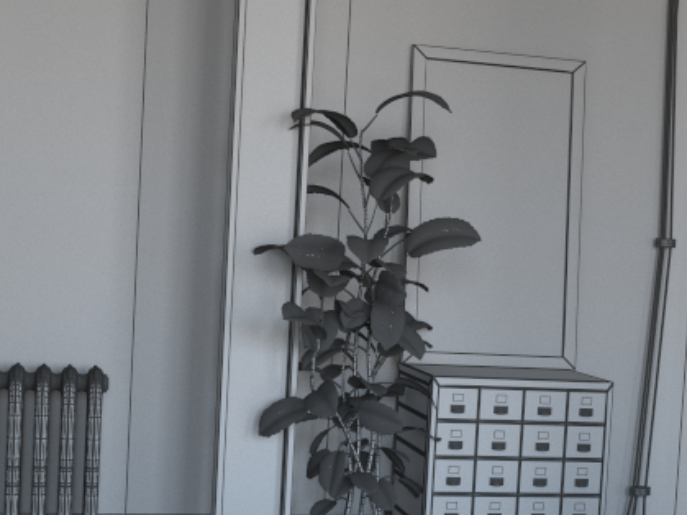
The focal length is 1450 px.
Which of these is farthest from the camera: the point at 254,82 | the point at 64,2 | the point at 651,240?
the point at 651,240

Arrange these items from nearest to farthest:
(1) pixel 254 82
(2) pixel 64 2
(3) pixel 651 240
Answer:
(1) pixel 254 82 → (2) pixel 64 2 → (3) pixel 651 240

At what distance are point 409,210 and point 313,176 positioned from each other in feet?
1.46

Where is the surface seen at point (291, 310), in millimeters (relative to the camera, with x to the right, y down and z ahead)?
(-190, 197, 5388)

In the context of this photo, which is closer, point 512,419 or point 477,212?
point 512,419

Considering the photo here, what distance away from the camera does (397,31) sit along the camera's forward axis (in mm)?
6564

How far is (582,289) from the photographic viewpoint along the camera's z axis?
675cm

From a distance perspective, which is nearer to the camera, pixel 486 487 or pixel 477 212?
pixel 486 487

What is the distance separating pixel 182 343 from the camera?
6.42 m

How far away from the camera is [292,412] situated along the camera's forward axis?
571cm

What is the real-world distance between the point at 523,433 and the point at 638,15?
211 centimetres

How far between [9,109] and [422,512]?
7.89ft

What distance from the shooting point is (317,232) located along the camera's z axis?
257 inches

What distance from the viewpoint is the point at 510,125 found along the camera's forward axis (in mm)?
6617

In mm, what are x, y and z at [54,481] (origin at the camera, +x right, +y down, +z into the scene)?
(-1232, 963, 6330)

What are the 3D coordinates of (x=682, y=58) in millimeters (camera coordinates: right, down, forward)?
(1601, -941, 6818)

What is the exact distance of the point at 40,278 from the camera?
630cm

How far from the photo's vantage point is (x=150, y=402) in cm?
639

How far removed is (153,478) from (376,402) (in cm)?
129

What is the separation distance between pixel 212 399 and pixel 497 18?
2.14 metres

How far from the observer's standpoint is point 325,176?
6.52 metres

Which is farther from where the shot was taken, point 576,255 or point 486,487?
point 576,255

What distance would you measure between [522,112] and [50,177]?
2096 millimetres
